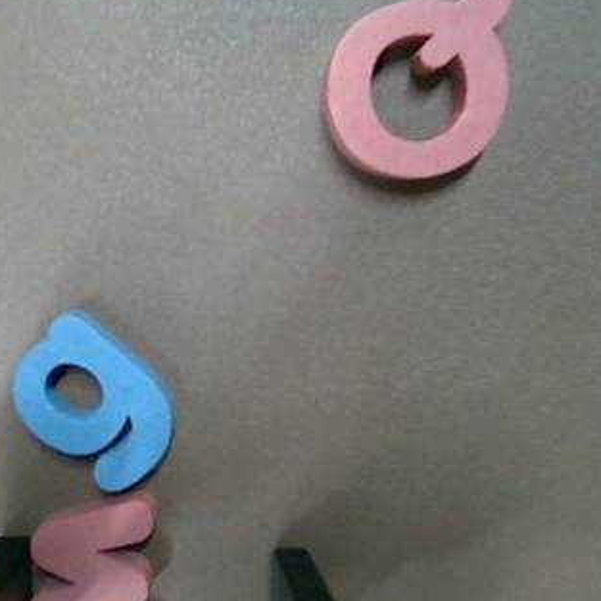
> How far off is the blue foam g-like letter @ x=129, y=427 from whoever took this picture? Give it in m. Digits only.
0.148
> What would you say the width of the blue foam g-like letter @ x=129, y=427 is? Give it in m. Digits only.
0.033
